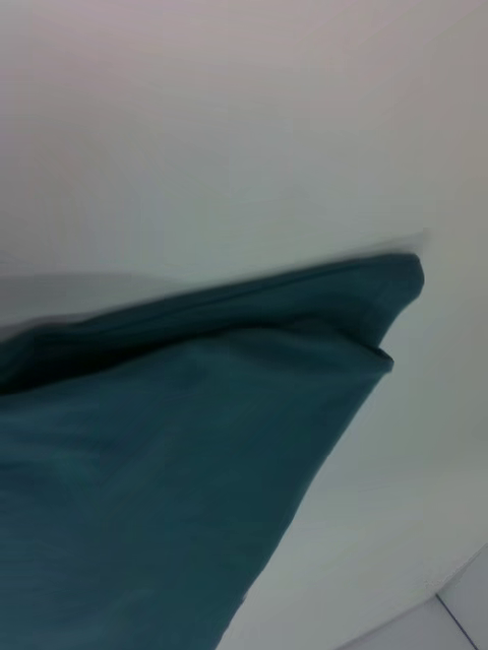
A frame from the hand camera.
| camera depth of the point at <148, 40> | 17.0 cm. |
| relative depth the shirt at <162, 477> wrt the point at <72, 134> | 15.2 cm. |
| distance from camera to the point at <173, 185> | 20.9 cm. |
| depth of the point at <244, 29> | 18.2 cm. |
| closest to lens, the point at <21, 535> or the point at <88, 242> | The point at <88, 242>. |
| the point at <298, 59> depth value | 19.9 cm. |
